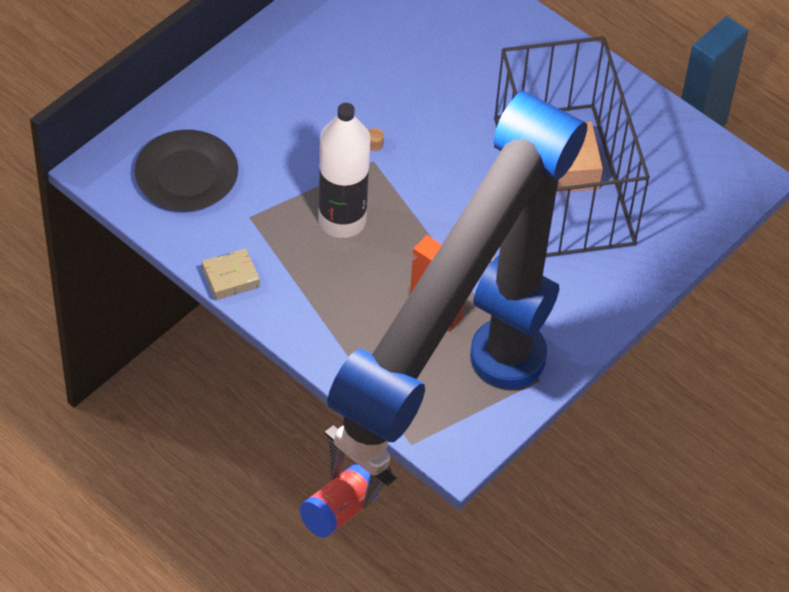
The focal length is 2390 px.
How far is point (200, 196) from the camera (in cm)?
438.5
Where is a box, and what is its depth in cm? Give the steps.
Location: (230, 274)
Edge pixels: (207, 281), (253, 267)
Span in pixels = √((253 − 207)² + (281 − 267)²) = 48 px
Actual span ≈ 8.7 cm
Depth = focal length × actual span ÷ span in pixels = 2390 × 8.7 ÷ 48 = 433.2 cm
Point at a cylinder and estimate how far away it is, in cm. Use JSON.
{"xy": [376, 139], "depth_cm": 445.3}
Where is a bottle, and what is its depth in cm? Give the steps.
Location: (344, 174)
Edge pixels: (320, 169), (368, 170)
Span in pixels = √((368 − 320)² + (170 − 169)²) = 48 px
Actual span ≈ 8.6 cm
Depth = focal length × actual span ÷ span in pixels = 2390 × 8.6 ÷ 48 = 428.2 cm
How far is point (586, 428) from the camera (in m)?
5.070
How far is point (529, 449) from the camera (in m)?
5.033
